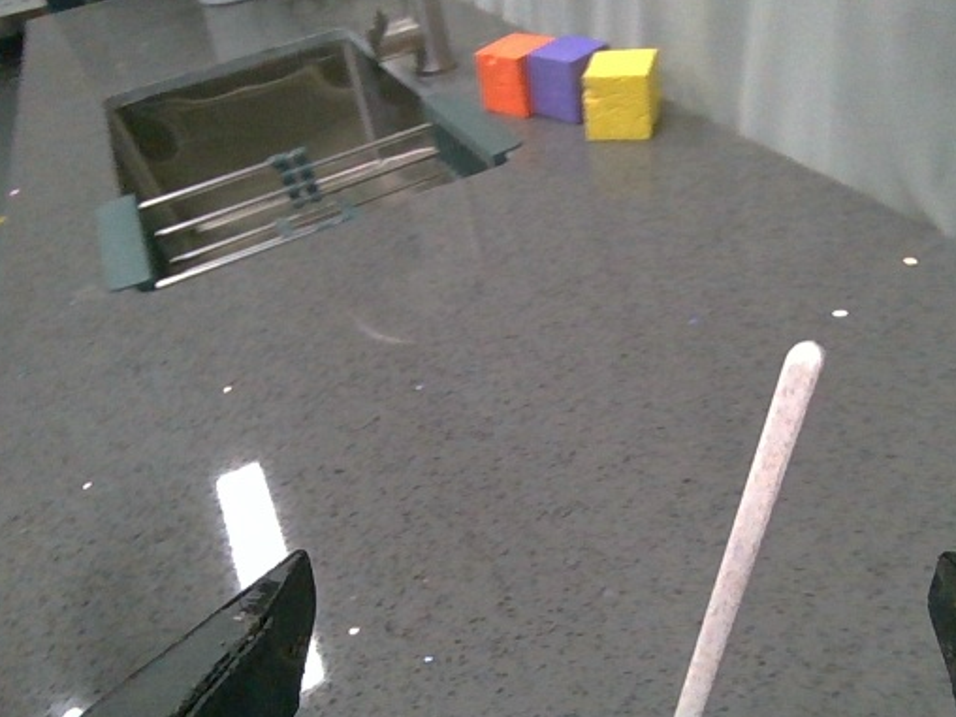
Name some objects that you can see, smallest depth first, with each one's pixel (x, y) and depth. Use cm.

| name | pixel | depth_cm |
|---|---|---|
| yellow cube | [621, 95] | 66.5 |
| purple cube | [556, 68] | 70.6 |
| orange cube | [501, 66] | 74.3 |
| metal dish rack | [286, 196] | 78.4 |

